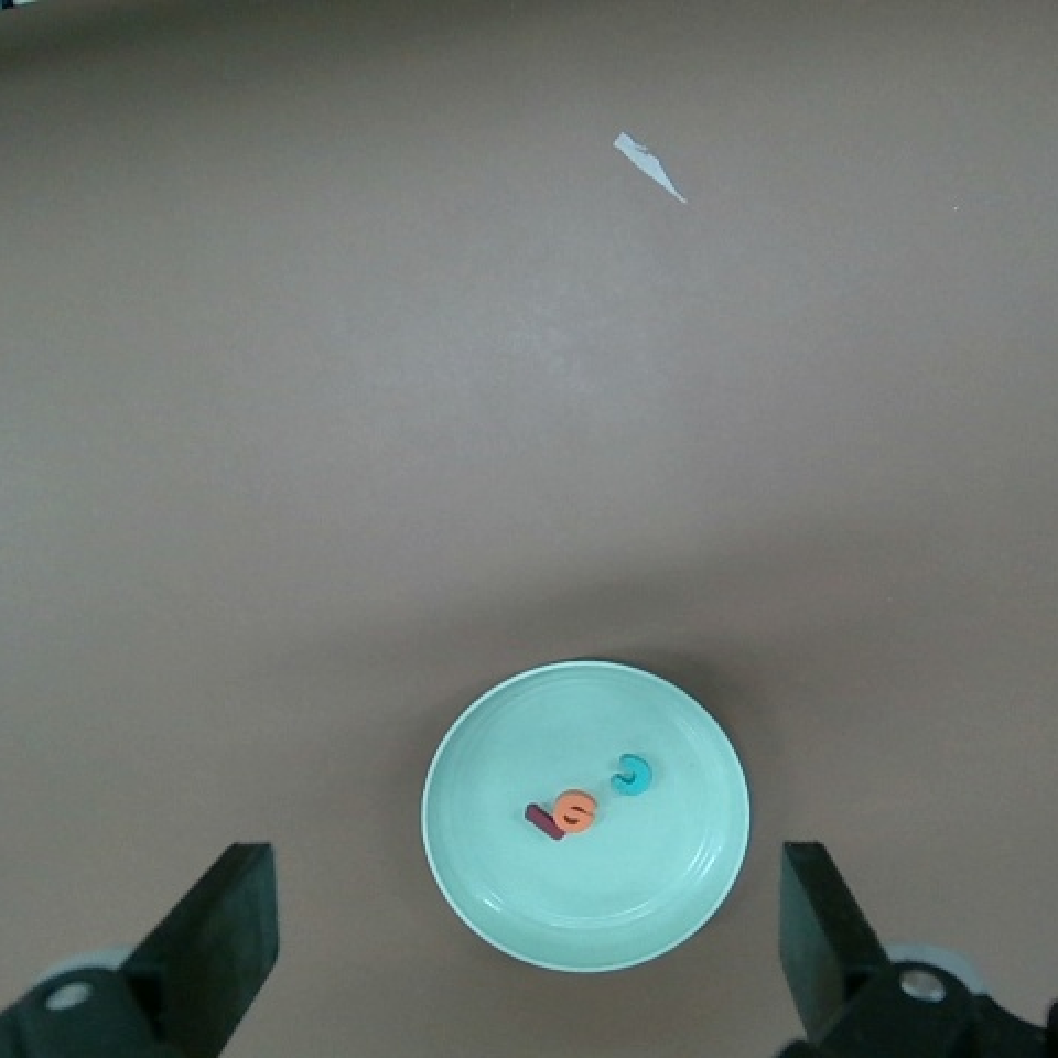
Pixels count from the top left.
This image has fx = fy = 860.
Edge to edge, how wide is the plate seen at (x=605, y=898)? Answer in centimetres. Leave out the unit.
19.5
